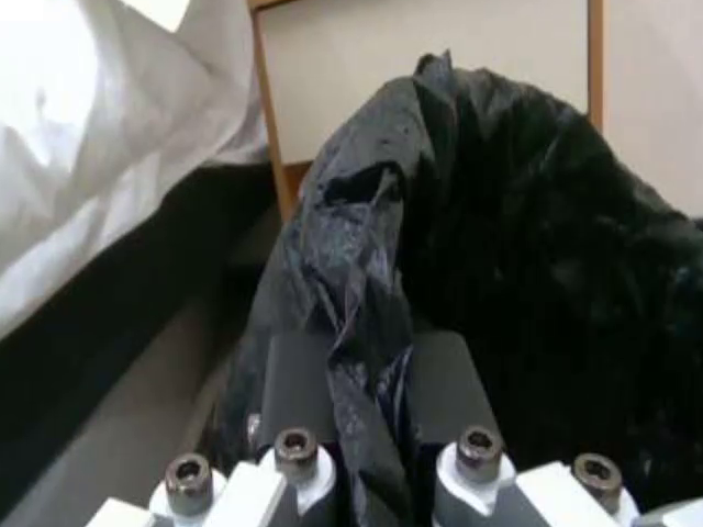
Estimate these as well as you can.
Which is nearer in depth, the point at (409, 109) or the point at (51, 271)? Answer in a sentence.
The nearer one is the point at (409, 109).
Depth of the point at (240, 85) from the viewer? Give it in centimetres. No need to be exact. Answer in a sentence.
That's 59 centimetres.
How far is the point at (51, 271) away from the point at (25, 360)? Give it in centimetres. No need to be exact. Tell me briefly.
Estimated: 7 centimetres.
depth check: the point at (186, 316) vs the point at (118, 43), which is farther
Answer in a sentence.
The point at (186, 316) is further.
